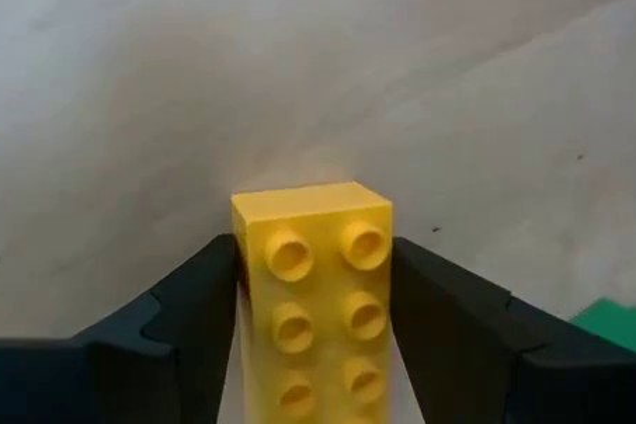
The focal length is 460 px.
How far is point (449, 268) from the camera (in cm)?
8.4
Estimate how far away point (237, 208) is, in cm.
9.5
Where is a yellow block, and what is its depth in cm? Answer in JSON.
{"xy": [312, 229], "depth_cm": 8.9}
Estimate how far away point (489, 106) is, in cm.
11.2
